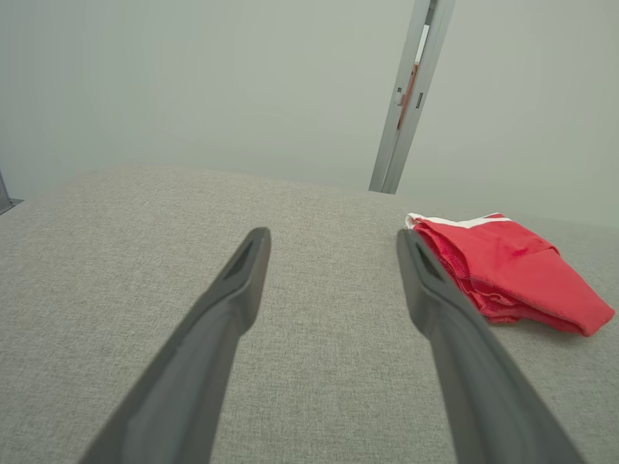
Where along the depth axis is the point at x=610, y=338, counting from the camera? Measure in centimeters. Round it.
28 cm.

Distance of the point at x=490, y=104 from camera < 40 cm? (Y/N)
N.

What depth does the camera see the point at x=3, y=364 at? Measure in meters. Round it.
0.20 m.

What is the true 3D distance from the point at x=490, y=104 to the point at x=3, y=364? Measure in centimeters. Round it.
89 cm.

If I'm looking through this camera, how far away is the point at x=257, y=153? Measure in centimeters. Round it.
78 cm.

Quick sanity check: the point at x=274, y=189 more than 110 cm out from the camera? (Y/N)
N.

